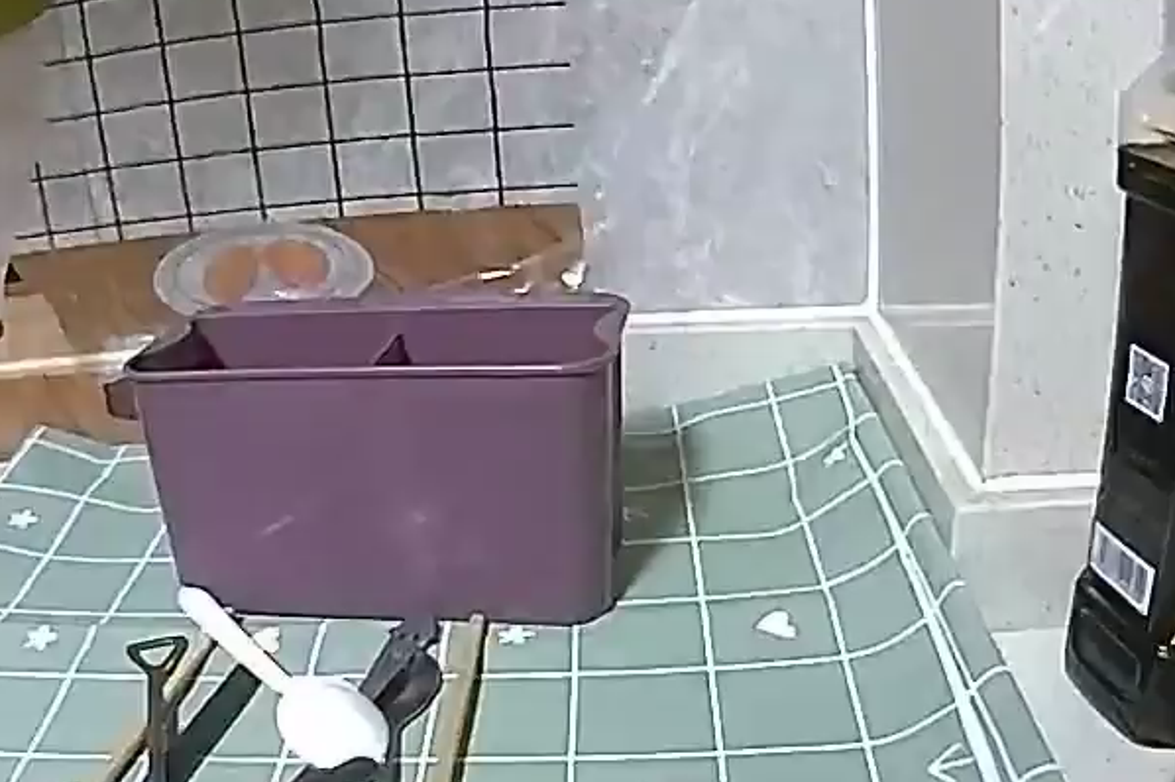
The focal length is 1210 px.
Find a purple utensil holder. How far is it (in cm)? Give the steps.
Location: (409, 456)
Opposite edges: (149, 449), (618, 460)
Size in the image = √((618 − 149)² + (460 − 449)²) = 469 px
Actual size ≈ 18.1 cm
Depth = focal length × actual size / size in the image = 1210 × 18.1 / 469 = 46.7 cm
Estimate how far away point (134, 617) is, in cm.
49.4
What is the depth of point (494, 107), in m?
0.56
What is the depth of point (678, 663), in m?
0.43
